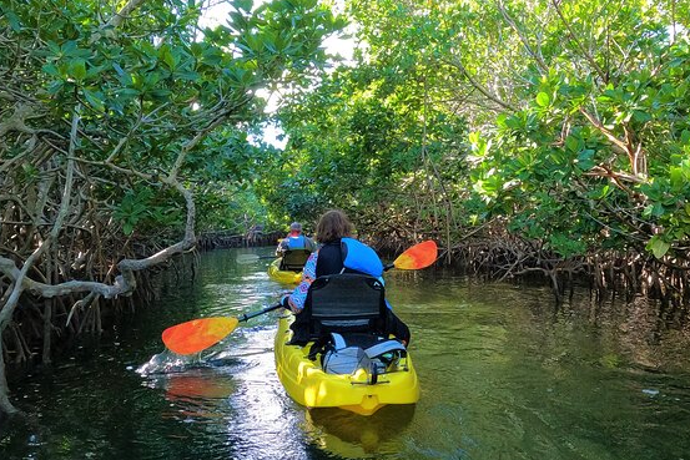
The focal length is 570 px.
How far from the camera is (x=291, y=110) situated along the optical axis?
7402 mm

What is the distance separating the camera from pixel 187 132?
4.58 metres

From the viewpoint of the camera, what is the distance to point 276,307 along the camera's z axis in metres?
4.90

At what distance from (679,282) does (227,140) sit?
7.49 metres

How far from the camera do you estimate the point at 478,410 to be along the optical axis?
157 inches

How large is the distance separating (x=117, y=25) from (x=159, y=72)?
171 cm

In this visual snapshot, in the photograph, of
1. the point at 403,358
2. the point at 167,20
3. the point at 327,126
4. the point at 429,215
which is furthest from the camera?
the point at 429,215

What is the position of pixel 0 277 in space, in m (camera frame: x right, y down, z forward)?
(-3.14, 0.43, 5.26)

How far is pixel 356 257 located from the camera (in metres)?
3.93

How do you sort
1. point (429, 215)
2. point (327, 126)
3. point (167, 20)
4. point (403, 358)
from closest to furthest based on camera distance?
point (403, 358), point (167, 20), point (327, 126), point (429, 215)

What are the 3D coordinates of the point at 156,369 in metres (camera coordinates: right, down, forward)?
(-1.83, 1.36, 5.54)

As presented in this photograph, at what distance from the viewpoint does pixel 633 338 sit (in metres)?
6.30

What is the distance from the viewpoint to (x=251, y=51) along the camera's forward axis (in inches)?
138

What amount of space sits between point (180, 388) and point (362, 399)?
2.12 metres

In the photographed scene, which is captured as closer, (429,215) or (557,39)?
(557,39)

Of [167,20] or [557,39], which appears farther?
[557,39]

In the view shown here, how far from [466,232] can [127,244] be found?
7917 millimetres

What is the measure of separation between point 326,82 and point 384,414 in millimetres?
4981

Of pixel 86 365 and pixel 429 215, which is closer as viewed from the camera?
pixel 86 365

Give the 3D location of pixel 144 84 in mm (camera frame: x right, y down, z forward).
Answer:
(-1122, -815, 3242)

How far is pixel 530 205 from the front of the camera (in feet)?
24.9

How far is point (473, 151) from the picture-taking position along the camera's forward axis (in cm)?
521

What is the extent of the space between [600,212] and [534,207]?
137 cm
